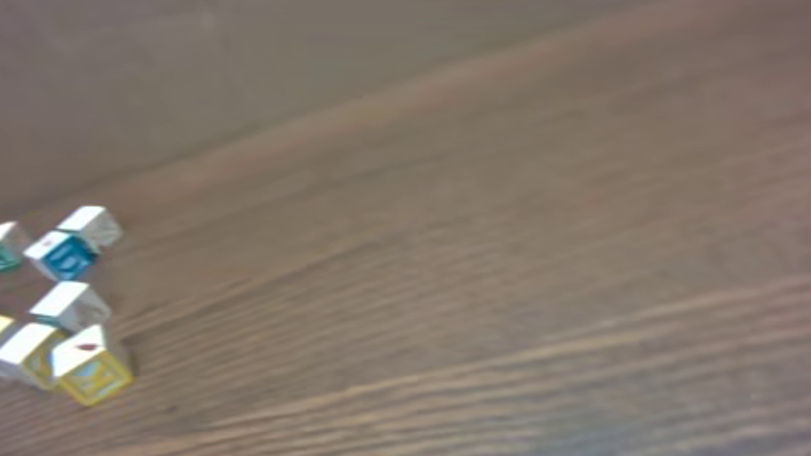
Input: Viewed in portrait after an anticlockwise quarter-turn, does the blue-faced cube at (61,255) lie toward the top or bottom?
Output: bottom
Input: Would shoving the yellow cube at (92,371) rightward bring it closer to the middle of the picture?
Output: yes
